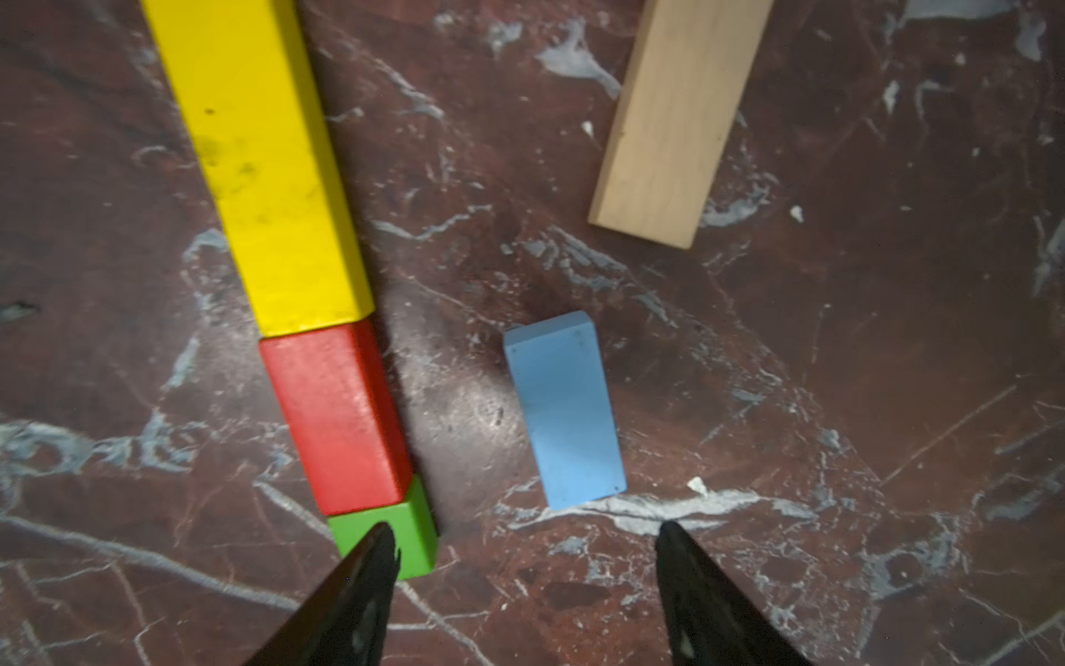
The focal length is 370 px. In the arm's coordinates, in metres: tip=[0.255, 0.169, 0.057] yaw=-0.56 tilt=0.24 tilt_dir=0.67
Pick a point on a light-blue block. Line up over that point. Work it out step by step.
Light-blue block: pixel (564, 412)
Spot straight below the gripper: (516, 439)
Offset right in the image ≈ 0.015 m
Offset up in the image ≈ 0.018 m
Image right, in the arm's axes = (cos(yaw), sin(yaw)) = (cos(-0.56), sin(-0.56)) = (0.847, -0.531)
Image up, in the arm's axes = (-sin(yaw), cos(yaw)) = (0.531, 0.847)
Move = offset right × image right + offset up × image up = 0.015 × (0.847, -0.531) + 0.018 × (0.531, 0.847) = (0.022, 0.007) m
Target = tip + move = (0.255, 0.169) + (0.022, 0.007) = (0.277, 0.176) m
Length of the move = √(0.022² + 0.007²) = 0.023 m
Already lined up (within 0.02 m)? 0.023 ≥ 0.02, so no
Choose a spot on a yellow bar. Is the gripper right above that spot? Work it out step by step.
Yellow bar: pixel (266, 161)
Spot straight below the gripper: (516, 439)
Offset right in the image ≈ -0.067 m
Offset up in the image ≈ 0.088 m
Image right, in the arm's axes = (cos(yaw), sin(yaw)) = (cos(-0.56), sin(-0.56)) = (0.847, -0.531)
Image up, in the arm's axes = (-sin(yaw), cos(yaw)) = (0.531, 0.847)
Move = offset right × image right + offset up × image up = -0.067 × (0.847, -0.531) + 0.088 × (0.531, 0.847) = (-0.010, 0.110) m
Target = tip + move = (0.255, 0.169) + (-0.010, 0.110) = (0.245, 0.279) m
Length of the move = √((-0.010)² + 0.110²) = 0.110 m
Lined up (within 0.02 m)? 0.110 ≥ 0.02, so no
